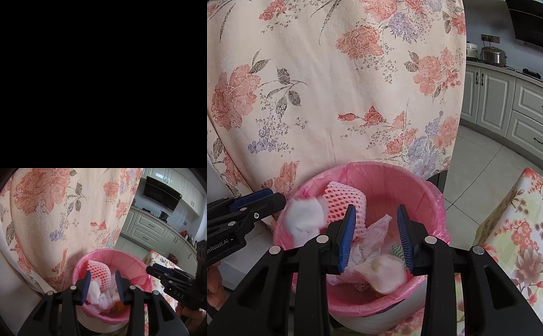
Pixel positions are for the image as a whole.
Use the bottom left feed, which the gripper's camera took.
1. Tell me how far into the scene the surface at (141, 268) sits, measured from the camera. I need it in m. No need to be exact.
0.26 m
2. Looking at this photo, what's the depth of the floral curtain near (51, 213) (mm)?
87 mm
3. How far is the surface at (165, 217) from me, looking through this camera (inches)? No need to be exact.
50 in
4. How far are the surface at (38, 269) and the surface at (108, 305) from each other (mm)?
237 mm
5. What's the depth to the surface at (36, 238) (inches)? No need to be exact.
4 in
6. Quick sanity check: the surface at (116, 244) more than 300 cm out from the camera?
No
